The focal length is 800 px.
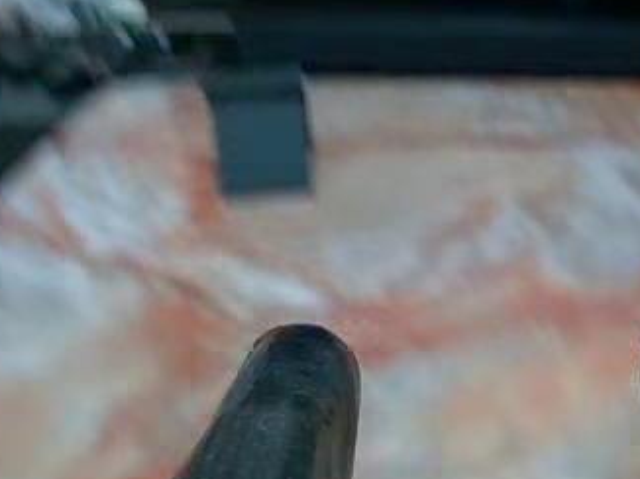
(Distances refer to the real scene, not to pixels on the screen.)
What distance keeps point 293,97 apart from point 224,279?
153 millimetres

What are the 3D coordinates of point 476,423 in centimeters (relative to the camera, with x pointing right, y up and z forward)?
(7.1, -8.5, 35.8)

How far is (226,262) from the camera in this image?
504mm

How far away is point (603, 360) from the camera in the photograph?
390 millimetres

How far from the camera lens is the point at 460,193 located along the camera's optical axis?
1.861 feet

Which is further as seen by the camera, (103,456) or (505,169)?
(505,169)

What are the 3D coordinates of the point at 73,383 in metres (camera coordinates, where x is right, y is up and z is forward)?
(-0.120, -0.072, 0.409)

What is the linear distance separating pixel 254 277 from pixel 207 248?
0.050m

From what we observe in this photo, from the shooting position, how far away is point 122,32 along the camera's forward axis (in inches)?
55.95

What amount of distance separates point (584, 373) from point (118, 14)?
121.3 cm

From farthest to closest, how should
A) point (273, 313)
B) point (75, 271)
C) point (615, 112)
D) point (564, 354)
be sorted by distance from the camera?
point (615, 112) > point (75, 271) > point (273, 313) > point (564, 354)

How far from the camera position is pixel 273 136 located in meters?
0.573

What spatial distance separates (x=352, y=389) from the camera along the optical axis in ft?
0.332

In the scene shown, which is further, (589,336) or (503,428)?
(589,336)

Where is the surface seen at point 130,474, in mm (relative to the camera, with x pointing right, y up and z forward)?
(-81, -102, 351)

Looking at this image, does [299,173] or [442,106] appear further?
[442,106]

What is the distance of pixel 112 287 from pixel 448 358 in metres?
0.205

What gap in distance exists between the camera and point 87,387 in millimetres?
407

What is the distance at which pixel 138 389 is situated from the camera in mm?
402

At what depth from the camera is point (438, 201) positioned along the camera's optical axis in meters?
0.557

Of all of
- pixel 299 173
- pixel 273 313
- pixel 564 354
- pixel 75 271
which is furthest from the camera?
pixel 299 173

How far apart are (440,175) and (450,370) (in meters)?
0.233

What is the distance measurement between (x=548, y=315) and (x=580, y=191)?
0.536 ft
